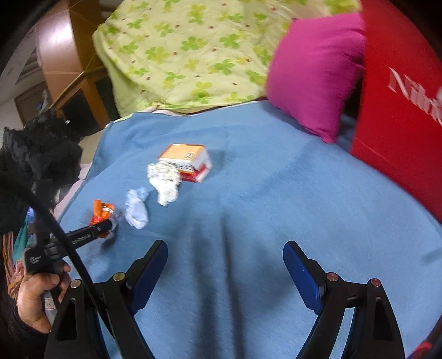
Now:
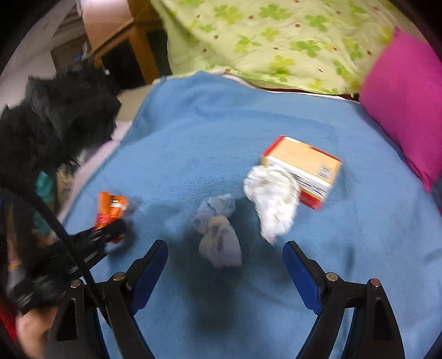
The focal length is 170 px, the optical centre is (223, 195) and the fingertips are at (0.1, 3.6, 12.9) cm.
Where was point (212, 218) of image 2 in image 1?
[131, 201]
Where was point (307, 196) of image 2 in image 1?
[185, 174]
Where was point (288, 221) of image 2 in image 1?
[173, 191]
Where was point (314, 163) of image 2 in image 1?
[184, 152]
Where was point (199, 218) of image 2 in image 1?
[127, 203]
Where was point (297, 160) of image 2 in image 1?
[174, 154]
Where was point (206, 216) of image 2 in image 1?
[129, 200]
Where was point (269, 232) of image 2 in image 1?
[162, 201]
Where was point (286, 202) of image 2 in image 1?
[170, 180]
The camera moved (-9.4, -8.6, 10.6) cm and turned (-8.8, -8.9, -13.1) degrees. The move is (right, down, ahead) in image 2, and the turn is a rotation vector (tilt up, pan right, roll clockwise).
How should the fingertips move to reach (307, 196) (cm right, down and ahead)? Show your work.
Match in image 1: (185, 174)
Lens distortion: too large to triangulate
Depth ≈ 16.5 cm
Right of the camera ≈ 8.8 cm
Down from the camera ≈ 0.1 cm
From the fingertips = (right, down, depth) - fingertips = (8.8, 0.1, 16.5) - (0.1, 3.6, 12.9) = (8.7, -3.5, 3.6) cm
Between the fingers? no
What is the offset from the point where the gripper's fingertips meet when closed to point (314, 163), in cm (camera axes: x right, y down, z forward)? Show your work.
Match in image 1: (184, 152)
Lens distortion: too large to triangulate
Depth ≈ 15.4 cm
Right of the camera ≈ 9.3 cm
Down from the camera ≈ -3.3 cm
From the fingertips = (right, down, depth) - fingertips = (9.3, -3.3, 15.4) - (0.1, 3.6, 12.9) = (9.2, -6.9, 2.5) cm
Between the fingers? no
